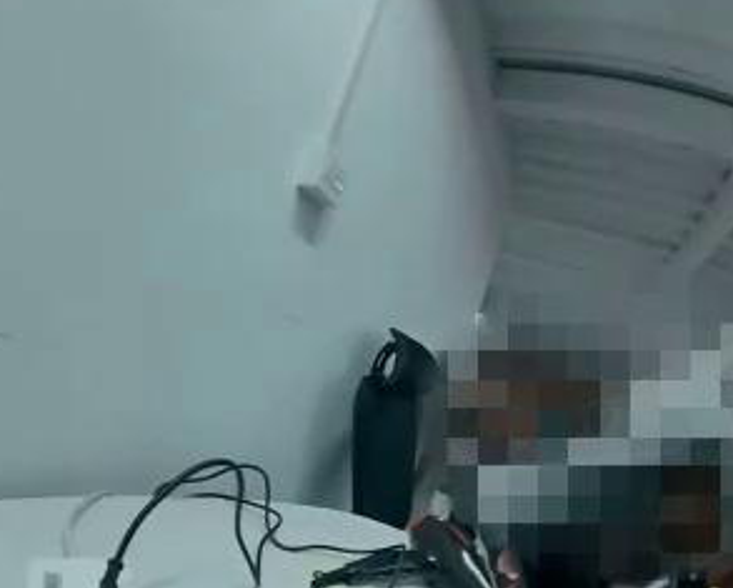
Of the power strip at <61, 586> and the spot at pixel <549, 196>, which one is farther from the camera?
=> the spot at pixel <549, 196>
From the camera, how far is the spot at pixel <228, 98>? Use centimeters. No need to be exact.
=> 55 cm
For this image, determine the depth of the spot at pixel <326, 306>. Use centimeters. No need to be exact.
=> 88 cm
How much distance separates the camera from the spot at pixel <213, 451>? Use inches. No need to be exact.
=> 24 in
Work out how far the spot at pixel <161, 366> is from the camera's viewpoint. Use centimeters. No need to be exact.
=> 50 cm
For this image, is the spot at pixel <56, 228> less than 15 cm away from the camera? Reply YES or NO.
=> NO
